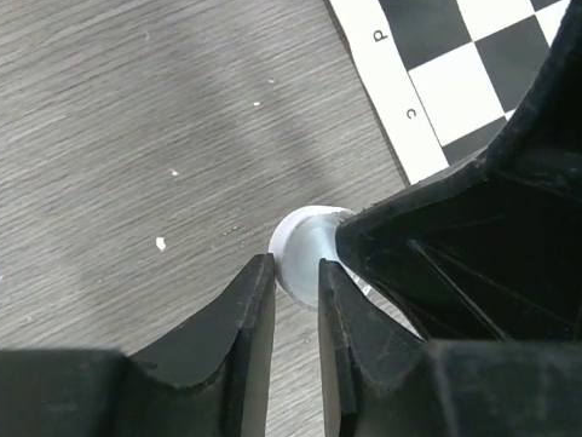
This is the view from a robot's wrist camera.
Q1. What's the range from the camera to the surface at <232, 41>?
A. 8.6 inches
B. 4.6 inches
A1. A. 8.6 inches

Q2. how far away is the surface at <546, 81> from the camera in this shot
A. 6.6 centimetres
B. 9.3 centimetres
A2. A. 6.6 centimetres

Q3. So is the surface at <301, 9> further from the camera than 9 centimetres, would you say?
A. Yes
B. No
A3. A. Yes

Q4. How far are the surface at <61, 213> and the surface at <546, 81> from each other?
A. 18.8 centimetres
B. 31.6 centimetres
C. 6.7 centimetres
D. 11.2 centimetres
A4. A. 18.8 centimetres

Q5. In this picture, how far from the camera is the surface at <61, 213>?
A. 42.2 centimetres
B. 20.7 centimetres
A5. B. 20.7 centimetres

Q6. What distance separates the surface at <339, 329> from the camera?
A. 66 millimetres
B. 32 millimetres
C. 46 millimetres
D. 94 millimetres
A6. D. 94 millimetres

